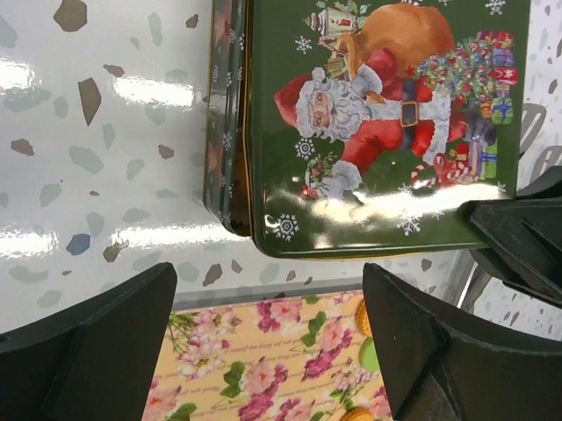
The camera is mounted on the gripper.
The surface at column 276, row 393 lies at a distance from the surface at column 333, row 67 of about 29.0 cm.
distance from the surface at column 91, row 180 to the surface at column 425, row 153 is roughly 20.3 cm
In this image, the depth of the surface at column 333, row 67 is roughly 17.8 cm.
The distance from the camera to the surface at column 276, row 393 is 32.5 cm.
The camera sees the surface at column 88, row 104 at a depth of 20.3 cm.
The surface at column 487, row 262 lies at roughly 24.3 cm from the camera.
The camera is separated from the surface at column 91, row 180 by 21.4 cm.
